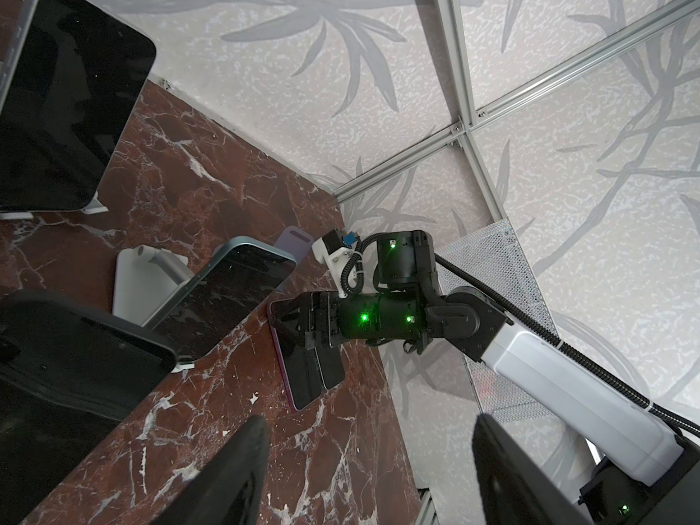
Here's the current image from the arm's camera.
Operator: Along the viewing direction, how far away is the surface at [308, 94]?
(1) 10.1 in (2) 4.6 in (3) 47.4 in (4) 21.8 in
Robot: 4
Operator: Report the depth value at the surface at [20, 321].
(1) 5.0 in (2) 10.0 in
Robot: 1
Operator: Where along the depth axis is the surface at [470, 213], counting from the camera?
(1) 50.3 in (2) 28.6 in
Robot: 2
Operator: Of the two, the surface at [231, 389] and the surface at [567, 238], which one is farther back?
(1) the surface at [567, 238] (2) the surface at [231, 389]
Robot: 1
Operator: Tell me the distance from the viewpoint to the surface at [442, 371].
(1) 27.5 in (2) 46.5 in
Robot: 1
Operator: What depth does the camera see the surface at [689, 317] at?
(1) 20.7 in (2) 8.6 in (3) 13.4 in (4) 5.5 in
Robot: 1
